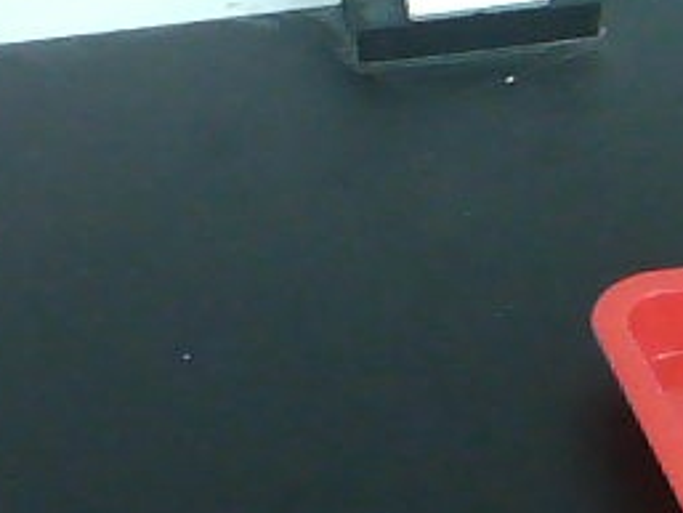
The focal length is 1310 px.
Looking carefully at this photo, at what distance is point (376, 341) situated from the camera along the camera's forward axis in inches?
23.96

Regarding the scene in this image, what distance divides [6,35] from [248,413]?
0.42m

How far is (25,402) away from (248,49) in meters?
0.35

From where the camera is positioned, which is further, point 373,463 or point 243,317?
point 243,317

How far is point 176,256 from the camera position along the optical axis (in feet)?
2.19

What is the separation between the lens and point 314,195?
71.1cm

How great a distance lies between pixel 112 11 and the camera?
877 mm

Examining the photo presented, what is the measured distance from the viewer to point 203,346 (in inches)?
23.94

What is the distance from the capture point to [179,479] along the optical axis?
54.0 cm

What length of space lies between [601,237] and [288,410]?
0.629ft

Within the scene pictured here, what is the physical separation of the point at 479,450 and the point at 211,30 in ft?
1.39

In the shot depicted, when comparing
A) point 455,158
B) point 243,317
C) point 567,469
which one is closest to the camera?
point 567,469

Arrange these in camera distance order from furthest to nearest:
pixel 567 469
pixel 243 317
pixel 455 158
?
pixel 455 158, pixel 243 317, pixel 567 469

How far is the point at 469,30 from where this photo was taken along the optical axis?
822 mm

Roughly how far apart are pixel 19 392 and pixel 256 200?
183 millimetres

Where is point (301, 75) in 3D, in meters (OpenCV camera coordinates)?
(-0.025, -0.112, 0.819)

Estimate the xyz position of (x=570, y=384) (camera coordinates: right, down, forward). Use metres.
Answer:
(0.096, 0.054, 0.580)

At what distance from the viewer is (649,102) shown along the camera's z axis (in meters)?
0.77

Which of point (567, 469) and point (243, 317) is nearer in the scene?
point (567, 469)

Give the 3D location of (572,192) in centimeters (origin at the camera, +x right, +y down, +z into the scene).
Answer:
(11.7, -3.3, 70.4)

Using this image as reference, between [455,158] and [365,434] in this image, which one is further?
[455,158]

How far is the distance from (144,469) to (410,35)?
0.37m

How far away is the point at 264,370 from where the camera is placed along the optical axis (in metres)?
0.59
